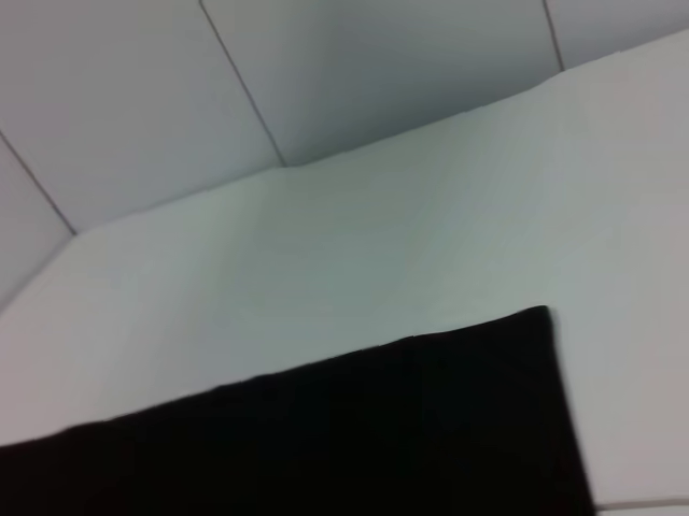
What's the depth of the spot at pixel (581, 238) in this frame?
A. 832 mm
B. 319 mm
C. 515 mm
C
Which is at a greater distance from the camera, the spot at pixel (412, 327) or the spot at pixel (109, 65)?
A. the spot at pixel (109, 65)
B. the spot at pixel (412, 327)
A
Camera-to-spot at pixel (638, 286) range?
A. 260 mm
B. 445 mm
B
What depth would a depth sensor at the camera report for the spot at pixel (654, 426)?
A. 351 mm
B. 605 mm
A
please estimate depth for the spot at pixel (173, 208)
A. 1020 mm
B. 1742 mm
A
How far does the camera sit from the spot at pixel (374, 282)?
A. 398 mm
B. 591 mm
B
